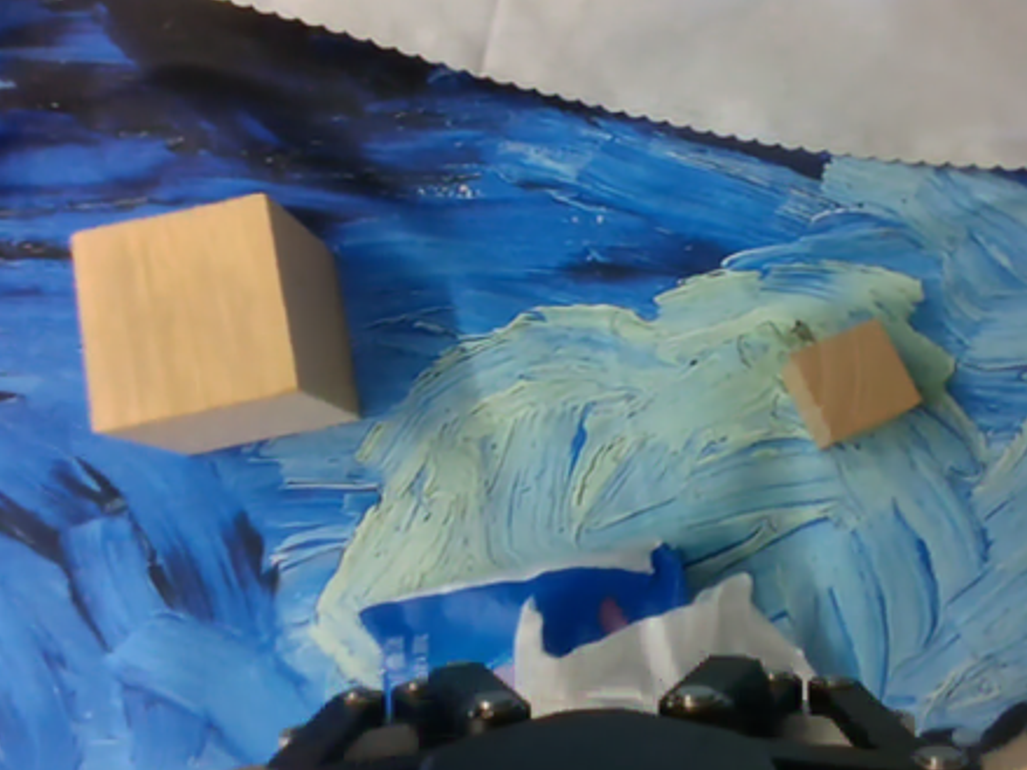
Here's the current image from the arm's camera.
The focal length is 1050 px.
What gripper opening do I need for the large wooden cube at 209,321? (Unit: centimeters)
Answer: roughly 7.8 cm
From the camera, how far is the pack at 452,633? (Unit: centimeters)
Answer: roughly 29.8 cm
